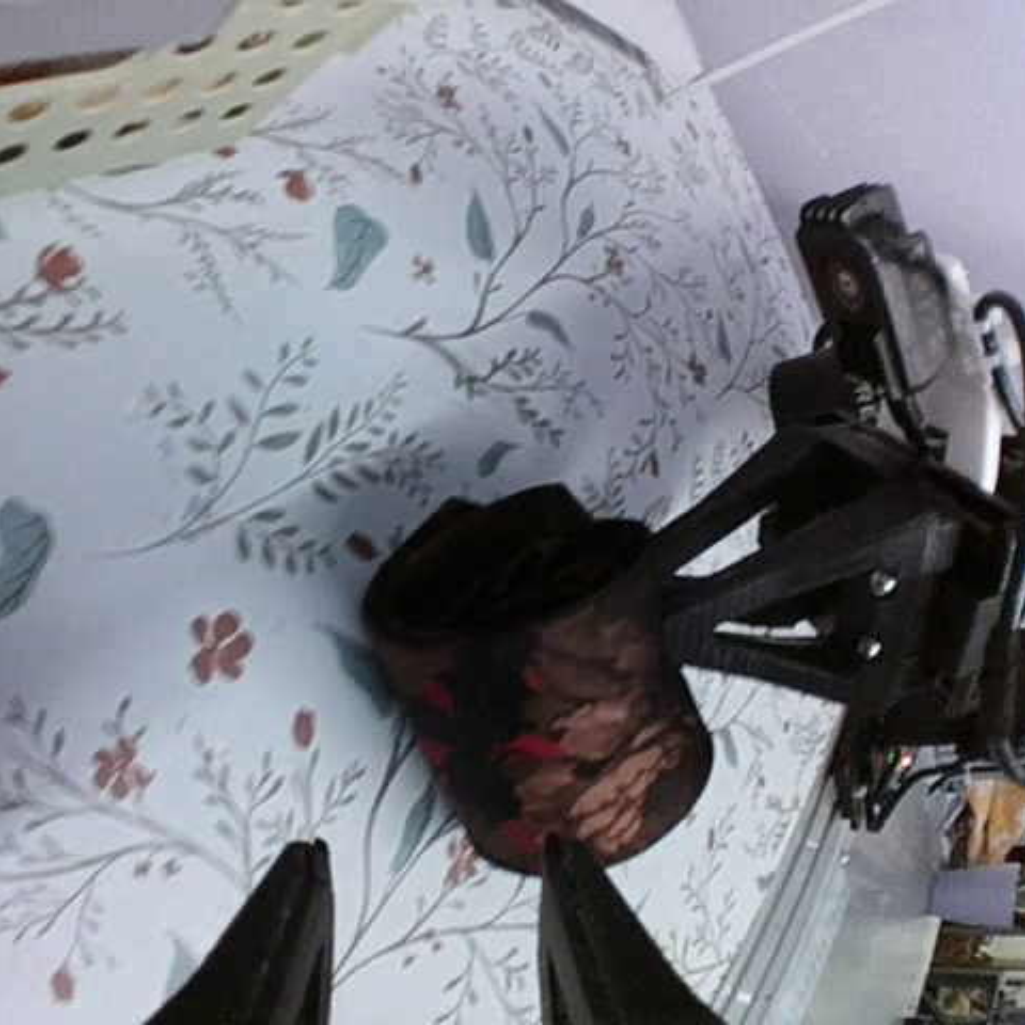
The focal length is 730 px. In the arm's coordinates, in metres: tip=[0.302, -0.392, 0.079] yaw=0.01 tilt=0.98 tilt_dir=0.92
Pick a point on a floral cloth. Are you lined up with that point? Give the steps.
Floral cloth: pixel (101, 436)
Where the gripper would land if it went straight down: (207, 802)
Error right in the picture ≈ -0.031 m
Error up in the picture ≈ 0.078 m
Picture right, in the arm's axes = (cos(yaw), sin(yaw)) = (cos(0.01), sin(0.01)) = (1.000, 0.010)
Picture up, in the arm's axes = (-sin(yaw), cos(yaw)) = (-0.010, 1.000)
Move = error right · picture right + error up · picture up = -0.031 · (1.000, 0.010) + 0.078 · (-0.010, 1.000) = (-0.032, 0.078) m
Goal = tip + move = (0.302, -0.392) + (-0.032, 0.078) = (0.270, -0.314) m
Distance to move = √((-0.032)² + 0.078²) = 0.084 m
Lined up (within 0.02 m)? 0.084 ≥ 0.02, so no
